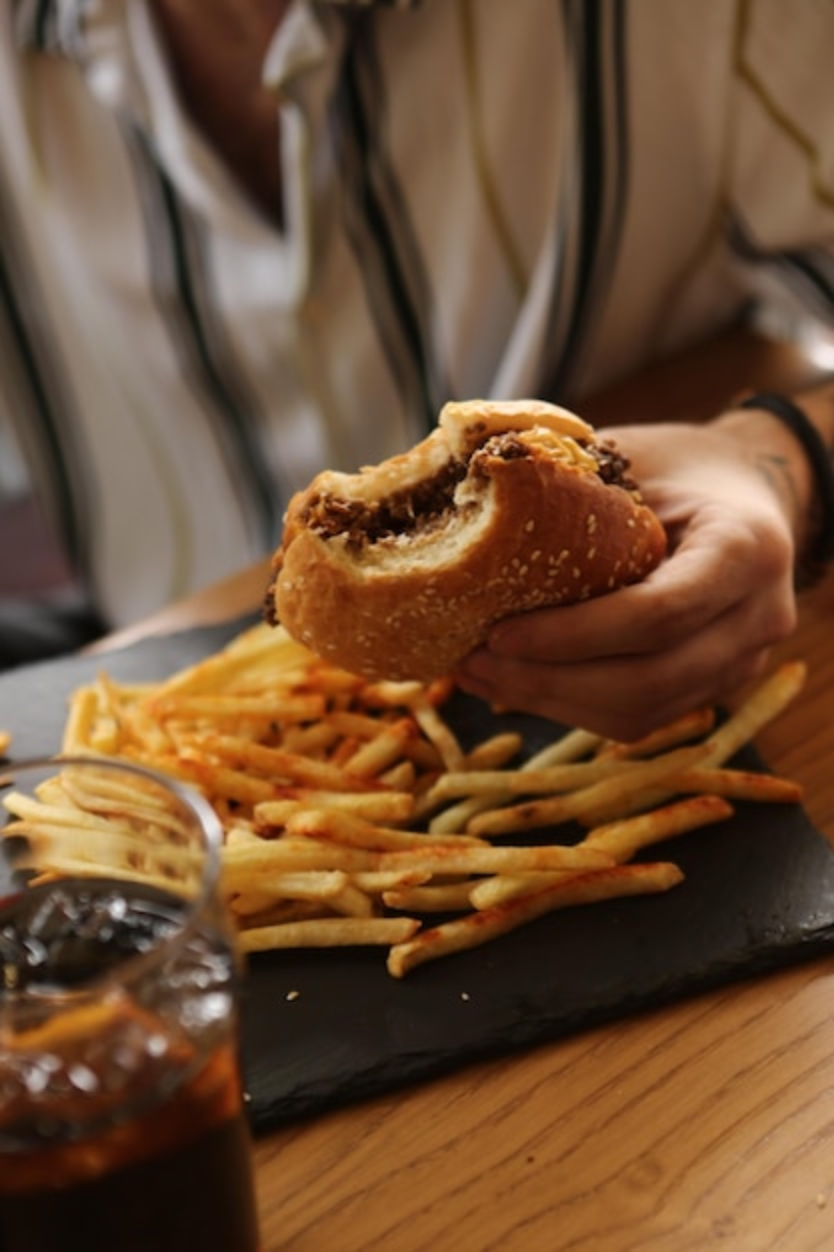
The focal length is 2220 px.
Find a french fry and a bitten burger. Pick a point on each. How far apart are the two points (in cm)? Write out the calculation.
French fry: at (529, 911), depth ≈ 58.5 cm
Bitten burger: at (459, 541), depth ≈ 57.7 cm
Offset in the image plane ≈ 9.9 cm
Depth offset = 58.5 - 57.7 = 0.8 cm
Total distance = √(offset in the image plane² + depth offset²) = √(9.9² + 0.8²) = 9.9 cm
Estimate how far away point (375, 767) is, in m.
0.630
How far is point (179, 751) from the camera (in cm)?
62.2
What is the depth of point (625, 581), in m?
0.602
